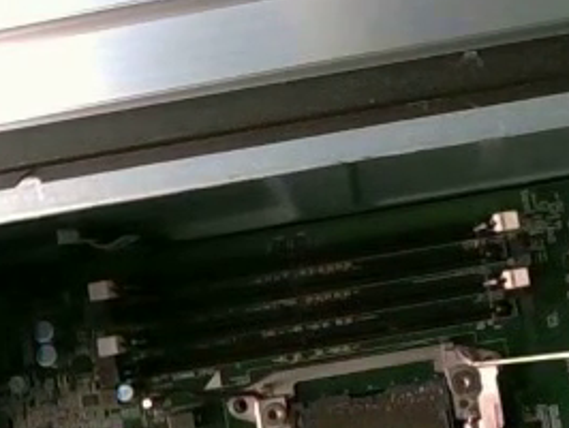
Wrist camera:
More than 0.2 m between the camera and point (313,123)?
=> no
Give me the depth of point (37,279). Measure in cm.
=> 32.8 cm
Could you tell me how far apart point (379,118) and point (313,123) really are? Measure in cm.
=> 1.4 cm
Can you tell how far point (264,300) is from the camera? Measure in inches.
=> 12.5 in
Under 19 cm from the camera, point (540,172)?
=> no
